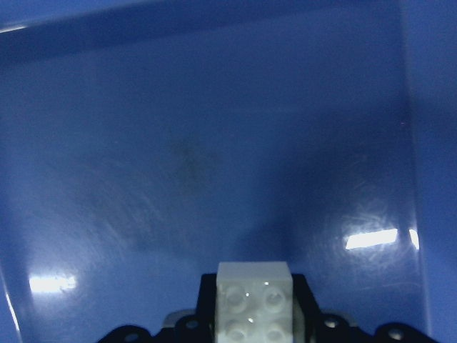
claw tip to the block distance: 1.5cm
